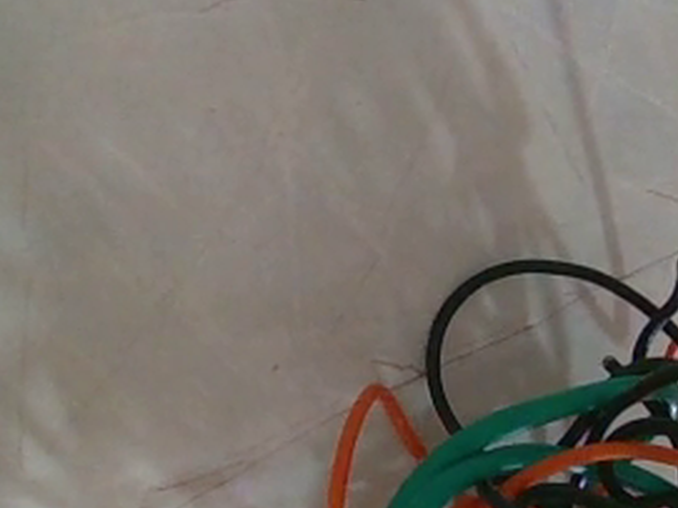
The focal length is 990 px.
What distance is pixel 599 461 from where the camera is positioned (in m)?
0.131

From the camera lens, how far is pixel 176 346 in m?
0.115

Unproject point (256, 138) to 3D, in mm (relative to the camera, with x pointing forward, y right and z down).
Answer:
(114, -9, -13)

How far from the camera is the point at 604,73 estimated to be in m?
0.131

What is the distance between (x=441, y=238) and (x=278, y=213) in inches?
0.89

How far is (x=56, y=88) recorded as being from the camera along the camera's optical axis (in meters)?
0.104

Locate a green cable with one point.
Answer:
(456, 469)

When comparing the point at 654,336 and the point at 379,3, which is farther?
the point at 654,336

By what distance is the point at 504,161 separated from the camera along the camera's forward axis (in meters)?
0.128

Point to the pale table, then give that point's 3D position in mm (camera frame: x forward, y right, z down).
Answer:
(93, 31), at (104, -26, -23)

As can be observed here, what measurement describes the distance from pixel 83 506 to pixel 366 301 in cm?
4.1

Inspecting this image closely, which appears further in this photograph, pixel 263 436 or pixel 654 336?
pixel 654 336

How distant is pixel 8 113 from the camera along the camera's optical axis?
0.336 ft

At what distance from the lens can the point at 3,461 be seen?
0.361ft

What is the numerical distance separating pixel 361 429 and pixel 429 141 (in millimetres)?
38

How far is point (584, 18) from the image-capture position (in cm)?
12.8

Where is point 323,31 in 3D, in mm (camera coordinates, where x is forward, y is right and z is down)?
(114, -2, -26)
